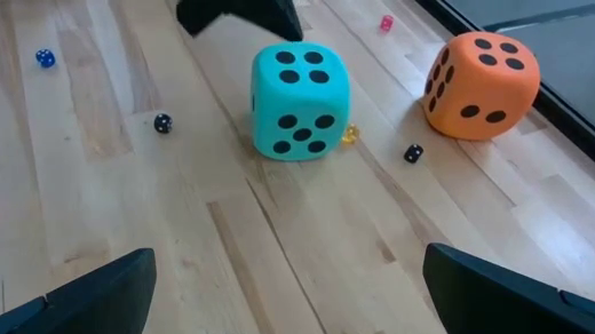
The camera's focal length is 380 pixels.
[request] Would turning the camera right swing it away from or toward the orange die at pixel (x=483, y=85)?
[reply] toward
[request] To widen the gap between the turquoise die at pixel (x=300, y=70) and the orange die at pixel (x=483, y=85) by moving only the turquoise die at pixel (x=300, y=70), should it be shoved right or left in the image?
[reply] left
